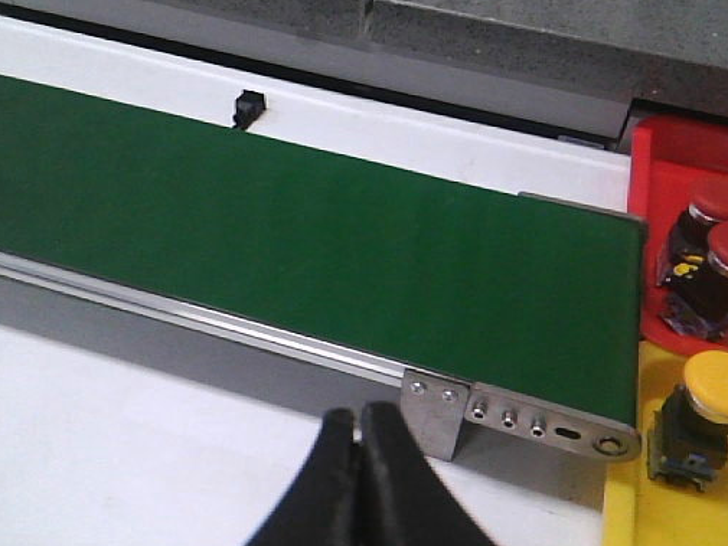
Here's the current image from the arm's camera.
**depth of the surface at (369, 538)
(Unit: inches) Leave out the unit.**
3.6

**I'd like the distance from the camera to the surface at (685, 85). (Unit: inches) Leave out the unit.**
21.1

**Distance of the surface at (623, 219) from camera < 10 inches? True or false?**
False

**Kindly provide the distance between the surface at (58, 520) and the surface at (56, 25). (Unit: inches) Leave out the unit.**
20.7

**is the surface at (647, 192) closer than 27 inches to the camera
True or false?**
True

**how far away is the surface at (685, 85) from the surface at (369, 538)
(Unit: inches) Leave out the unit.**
21.0

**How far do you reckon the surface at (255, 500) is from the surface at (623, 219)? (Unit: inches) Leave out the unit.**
10.5

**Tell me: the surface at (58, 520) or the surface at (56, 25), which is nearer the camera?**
surface at (58, 520)

